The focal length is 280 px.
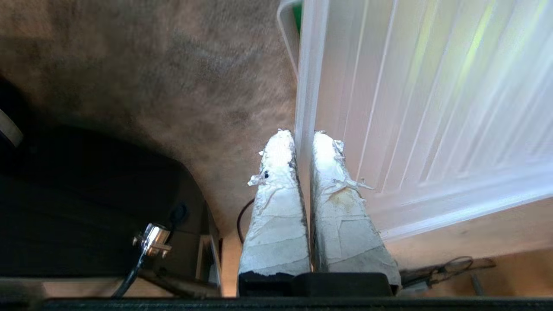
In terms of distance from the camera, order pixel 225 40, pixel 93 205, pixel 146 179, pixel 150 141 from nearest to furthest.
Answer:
pixel 93 205
pixel 225 40
pixel 146 179
pixel 150 141

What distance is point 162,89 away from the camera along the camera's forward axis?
384 mm

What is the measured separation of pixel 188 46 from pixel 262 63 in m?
0.09

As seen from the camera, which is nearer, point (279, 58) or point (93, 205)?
point (93, 205)

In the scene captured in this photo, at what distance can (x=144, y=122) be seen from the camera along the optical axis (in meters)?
0.43

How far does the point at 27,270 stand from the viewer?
8.86 inches

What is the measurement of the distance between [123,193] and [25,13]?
0.718 ft

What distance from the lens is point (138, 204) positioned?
1.098 feet

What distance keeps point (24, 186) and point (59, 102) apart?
0.19 metres

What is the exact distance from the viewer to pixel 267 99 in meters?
0.41

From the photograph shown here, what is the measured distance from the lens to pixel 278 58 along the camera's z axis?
36.4cm

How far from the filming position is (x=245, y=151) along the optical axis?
49.9 cm

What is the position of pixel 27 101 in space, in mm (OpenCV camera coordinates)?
(-347, -79, 385)

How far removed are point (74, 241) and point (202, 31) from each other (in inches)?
10.11

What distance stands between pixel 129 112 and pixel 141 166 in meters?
0.08

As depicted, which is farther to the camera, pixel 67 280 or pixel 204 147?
pixel 204 147

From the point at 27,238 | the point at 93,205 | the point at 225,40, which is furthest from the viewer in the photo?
the point at 225,40

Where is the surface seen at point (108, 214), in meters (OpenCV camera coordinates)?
(-0.178, 0.059, 0.294)

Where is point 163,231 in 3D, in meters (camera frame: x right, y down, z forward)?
(-0.118, 0.076, 0.289)

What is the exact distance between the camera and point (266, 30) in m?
0.33

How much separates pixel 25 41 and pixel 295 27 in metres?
0.31

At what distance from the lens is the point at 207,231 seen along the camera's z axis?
1.811ft

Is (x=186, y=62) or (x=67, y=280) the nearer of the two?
(x=67, y=280)
